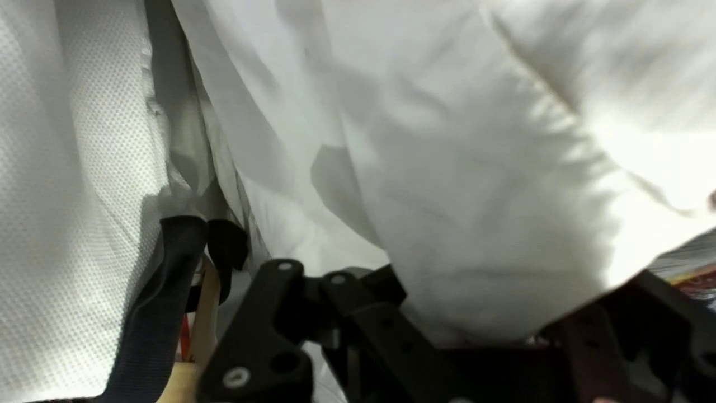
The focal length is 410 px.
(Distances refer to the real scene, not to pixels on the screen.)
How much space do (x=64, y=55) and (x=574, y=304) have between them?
0.849 feet

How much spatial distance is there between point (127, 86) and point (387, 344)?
23.7 centimetres

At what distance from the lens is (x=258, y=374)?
3.35 inches

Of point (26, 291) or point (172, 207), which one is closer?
point (26, 291)

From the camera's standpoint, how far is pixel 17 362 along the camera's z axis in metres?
0.162

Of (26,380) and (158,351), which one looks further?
(158,351)

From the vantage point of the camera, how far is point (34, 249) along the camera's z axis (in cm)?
17.3

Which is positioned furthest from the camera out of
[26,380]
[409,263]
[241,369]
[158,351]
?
[158,351]

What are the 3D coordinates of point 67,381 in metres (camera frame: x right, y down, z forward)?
(-0.130, 0.079, 0.183)

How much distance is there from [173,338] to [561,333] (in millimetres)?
221

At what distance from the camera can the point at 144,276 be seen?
0.784 ft

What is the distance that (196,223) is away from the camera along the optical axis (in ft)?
0.882

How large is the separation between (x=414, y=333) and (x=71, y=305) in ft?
0.573

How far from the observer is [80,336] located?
189 mm

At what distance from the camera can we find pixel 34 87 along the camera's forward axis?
0.182 meters

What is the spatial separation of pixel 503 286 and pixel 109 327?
0.198 m

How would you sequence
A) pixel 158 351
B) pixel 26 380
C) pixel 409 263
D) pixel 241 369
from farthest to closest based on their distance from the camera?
1. pixel 158 351
2. pixel 26 380
3. pixel 409 263
4. pixel 241 369

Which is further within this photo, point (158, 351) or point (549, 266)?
point (158, 351)

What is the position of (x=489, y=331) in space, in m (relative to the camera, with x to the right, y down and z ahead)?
(0.032, 0.032, 0.103)

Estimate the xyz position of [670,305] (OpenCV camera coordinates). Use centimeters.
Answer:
(7.5, 2.5, 10.0)

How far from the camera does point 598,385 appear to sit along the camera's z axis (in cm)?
7.3

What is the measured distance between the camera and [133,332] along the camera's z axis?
0.718 ft

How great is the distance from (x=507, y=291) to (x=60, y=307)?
0.618 feet
